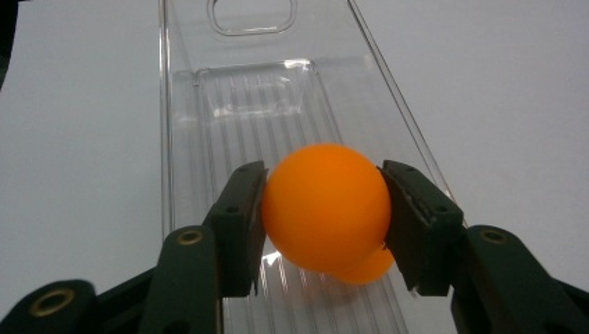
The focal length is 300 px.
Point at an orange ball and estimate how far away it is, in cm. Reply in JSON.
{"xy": [327, 209], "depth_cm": 7.8}
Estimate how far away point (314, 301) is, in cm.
15.7
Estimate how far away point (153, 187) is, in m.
0.184
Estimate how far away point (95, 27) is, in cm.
24.2
